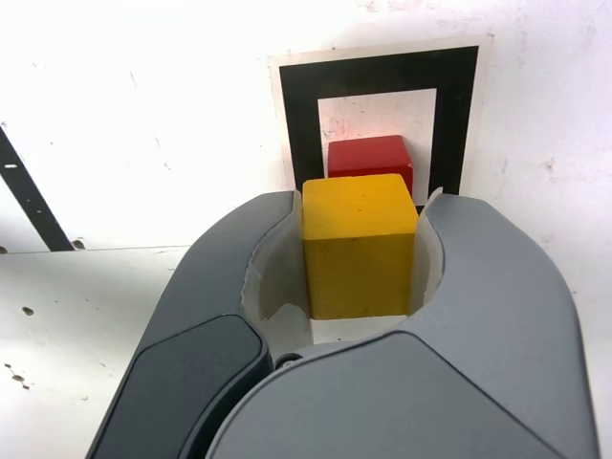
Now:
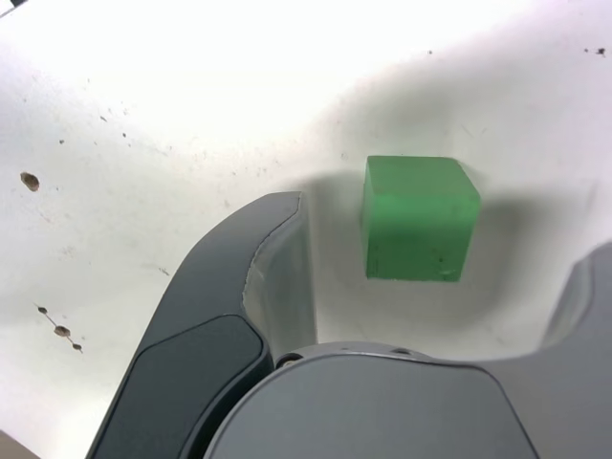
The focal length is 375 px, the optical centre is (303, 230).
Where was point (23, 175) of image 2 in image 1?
[23, 309]
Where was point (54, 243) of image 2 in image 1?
[32, 338]
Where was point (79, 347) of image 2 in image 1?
[28, 388]
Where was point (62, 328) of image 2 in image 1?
[18, 376]
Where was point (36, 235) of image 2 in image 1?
[21, 333]
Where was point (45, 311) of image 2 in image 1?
[9, 366]
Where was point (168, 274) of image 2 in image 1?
[105, 367]
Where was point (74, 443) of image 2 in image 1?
out of view
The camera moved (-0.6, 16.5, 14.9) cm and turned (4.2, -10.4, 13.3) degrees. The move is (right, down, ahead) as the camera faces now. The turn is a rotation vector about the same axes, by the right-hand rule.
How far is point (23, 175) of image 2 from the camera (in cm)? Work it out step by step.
Same point in image 1: (23, 309)
Lens distortion: small
Without the rotation = (23, 309) rotated by (-4.2, 10.4, -13.3) degrees = (137, 379)
Shift in y = 379 - 175 = 204 px
Pixels from centre = 379 - 230 = 149 px
Depth = (focal length * move down - pixels from centre * move ahead) / shift = (375 * 16.5 - 149 * 14.9) / 204 = (6187.5 - 2220.1) / 204 = 3967.4 / 204 = 19.4 cm
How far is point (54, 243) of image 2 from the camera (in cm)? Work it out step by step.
Same point in image 1: (32, 338)
Lens distortion: small
Without the rotation = (32, 338) rotated by (-4.2, 10.4, -13.3) degrees = (150, 404)
Shift in y = 404 - 243 = 161 px
Pixels from centre = 404 - 230 = 174 px
Depth = (focal length * move down - pixels from centre * move ahead) / shift = (375 * 16.5 - 174 * 14.9) / 161 = (6187.5 - 2592.6) / 161 = 3594.9 / 161 = 22.3 cm
